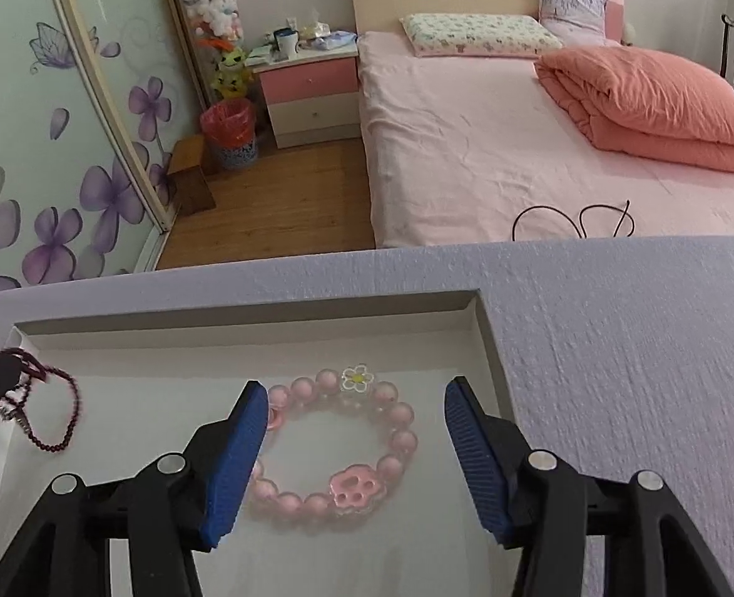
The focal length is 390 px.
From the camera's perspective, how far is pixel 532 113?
977 mm

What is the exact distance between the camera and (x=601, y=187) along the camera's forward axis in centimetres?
75.6

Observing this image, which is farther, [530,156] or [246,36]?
[246,36]

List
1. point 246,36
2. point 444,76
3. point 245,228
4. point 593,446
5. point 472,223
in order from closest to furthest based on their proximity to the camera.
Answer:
point 593,446 → point 472,223 → point 444,76 → point 245,228 → point 246,36

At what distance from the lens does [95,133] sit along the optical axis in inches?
38.74

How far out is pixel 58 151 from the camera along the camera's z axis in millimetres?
817

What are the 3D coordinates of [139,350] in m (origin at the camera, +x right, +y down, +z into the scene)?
(-0.144, 0.034, 0.214)

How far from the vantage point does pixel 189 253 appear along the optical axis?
1.377 m

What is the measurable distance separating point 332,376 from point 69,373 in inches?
7.51

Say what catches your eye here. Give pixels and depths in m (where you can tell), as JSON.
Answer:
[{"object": "lilac foam board", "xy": [640, 384], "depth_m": 0.176}, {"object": "shallow white tray", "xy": [258, 331], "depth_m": 0.205}, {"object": "pink bead bracelet", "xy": [340, 446]}]

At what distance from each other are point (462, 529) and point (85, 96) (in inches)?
57.04

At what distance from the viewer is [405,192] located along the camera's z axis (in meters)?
0.778

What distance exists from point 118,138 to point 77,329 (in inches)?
50.57

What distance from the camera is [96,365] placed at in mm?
209

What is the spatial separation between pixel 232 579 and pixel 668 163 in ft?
4.150

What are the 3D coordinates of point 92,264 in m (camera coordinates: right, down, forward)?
(-0.881, -0.104, 1.010)

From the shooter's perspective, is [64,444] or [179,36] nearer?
[64,444]

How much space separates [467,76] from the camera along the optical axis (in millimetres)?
1151
